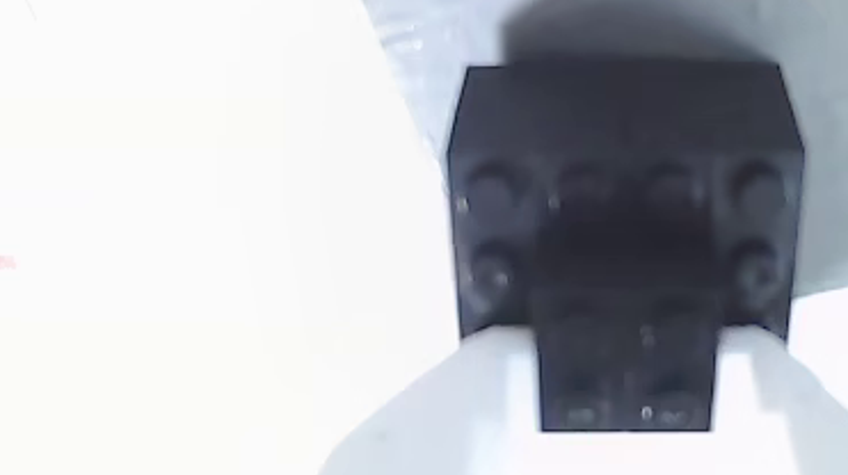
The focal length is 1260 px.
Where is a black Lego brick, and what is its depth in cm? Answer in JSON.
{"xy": [622, 195], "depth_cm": 11.1}
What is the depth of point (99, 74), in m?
0.141
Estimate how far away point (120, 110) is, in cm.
14.3
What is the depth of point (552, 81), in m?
0.124
